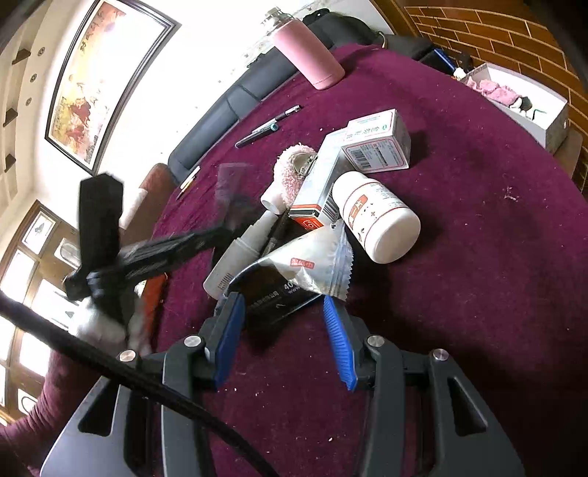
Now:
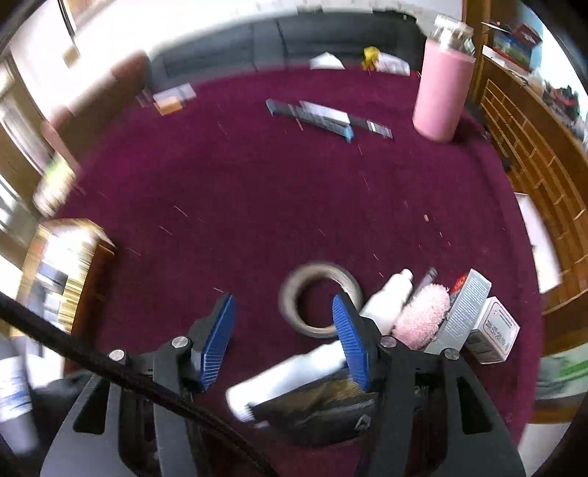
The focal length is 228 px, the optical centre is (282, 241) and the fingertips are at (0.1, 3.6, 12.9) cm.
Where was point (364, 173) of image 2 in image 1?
[282, 141]
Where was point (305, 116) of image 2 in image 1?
[252, 136]
